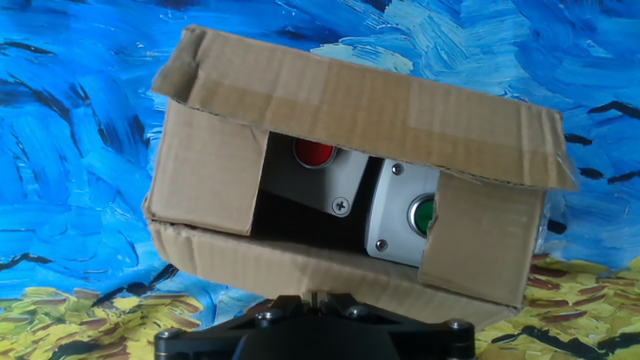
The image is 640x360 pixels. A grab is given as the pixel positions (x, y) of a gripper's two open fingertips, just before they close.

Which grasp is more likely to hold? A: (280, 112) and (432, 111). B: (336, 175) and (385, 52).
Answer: B

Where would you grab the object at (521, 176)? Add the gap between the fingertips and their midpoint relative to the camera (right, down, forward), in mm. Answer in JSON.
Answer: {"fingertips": [[347, 177], [378, 49]], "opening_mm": 73, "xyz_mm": [22, -34, 248]}

